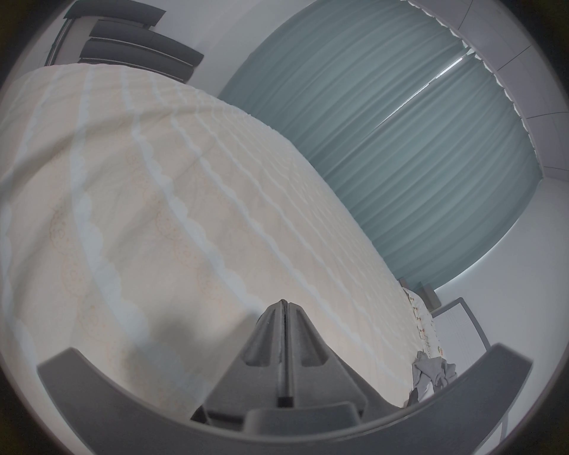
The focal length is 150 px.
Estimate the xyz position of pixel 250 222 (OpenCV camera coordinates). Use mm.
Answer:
(-41, -7, 185)

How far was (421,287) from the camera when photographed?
48.59 inches

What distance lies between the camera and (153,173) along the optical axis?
4.59 inches

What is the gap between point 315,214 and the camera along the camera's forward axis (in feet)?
1.29

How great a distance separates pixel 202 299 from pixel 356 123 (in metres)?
1.51

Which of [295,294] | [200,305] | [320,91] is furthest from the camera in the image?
[320,91]

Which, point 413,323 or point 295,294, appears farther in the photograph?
point 413,323

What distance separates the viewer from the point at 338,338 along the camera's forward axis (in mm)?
168

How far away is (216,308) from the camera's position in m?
0.10

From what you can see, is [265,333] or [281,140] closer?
[265,333]

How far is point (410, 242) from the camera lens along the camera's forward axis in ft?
3.83

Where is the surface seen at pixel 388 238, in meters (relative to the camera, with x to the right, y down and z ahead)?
(0.960, 0.102, 1.240)

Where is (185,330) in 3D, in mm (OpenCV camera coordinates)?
(-61, 64, 75)

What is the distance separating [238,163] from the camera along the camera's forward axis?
254mm

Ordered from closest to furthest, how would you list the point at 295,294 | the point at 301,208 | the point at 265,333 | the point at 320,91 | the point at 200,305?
the point at 265,333
the point at 200,305
the point at 295,294
the point at 301,208
the point at 320,91

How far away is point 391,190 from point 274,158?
1.17 metres

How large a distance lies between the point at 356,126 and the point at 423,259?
139.0 centimetres

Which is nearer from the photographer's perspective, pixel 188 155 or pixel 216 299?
pixel 216 299

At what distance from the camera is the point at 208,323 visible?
88 millimetres

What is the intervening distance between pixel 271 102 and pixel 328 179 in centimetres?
98.4

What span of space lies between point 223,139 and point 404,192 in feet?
4.60

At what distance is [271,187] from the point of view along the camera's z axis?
29.0 centimetres

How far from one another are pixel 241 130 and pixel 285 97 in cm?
130.8
